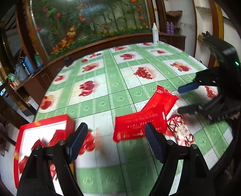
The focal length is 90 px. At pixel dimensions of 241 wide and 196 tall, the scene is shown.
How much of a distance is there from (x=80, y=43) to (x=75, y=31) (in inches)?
8.60

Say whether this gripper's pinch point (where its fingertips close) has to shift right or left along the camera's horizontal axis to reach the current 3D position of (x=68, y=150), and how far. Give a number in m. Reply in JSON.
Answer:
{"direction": "left", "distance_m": 0.041}

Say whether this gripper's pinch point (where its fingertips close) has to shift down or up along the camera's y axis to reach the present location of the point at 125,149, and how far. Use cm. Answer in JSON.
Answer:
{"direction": "down", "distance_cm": 6.3}

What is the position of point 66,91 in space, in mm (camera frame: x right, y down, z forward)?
(-204, -29, 347)

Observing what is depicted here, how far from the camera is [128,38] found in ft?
3.68

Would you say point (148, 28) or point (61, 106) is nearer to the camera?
point (61, 106)

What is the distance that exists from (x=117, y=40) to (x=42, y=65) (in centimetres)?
124.0

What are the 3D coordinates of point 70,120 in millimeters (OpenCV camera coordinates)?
(-111, 53, 204)

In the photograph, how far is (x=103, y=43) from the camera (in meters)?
1.11

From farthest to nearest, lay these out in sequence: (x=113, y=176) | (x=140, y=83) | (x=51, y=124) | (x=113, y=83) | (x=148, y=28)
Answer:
(x=148, y=28) → (x=113, y=83) → (x=140, y=83) → (x=51, y=124) → (x=113, y=176)

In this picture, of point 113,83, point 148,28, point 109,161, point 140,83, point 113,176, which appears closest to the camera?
point 113,176

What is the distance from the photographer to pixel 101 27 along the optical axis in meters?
1.03

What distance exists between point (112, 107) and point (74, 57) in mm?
1246

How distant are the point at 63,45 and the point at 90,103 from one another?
4.262 feet

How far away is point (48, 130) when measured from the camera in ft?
0.68

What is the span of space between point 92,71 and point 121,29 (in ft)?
3.78

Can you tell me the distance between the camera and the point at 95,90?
0.31 meters

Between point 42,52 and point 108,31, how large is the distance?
1064mm

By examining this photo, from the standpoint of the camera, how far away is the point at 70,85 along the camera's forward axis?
1.228 feet

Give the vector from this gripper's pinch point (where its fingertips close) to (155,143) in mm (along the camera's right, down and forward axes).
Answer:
(39, 10, -51)

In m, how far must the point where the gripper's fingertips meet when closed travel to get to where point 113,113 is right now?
0.10

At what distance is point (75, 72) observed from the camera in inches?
18.18

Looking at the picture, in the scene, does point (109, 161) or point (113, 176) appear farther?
point (109, 161)

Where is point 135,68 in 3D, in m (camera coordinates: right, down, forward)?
(0.080, -0.122, 0.356)

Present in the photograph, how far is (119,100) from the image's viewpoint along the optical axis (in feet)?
0.83

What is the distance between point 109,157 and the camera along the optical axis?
0.15 meters

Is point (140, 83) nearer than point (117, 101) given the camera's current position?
No
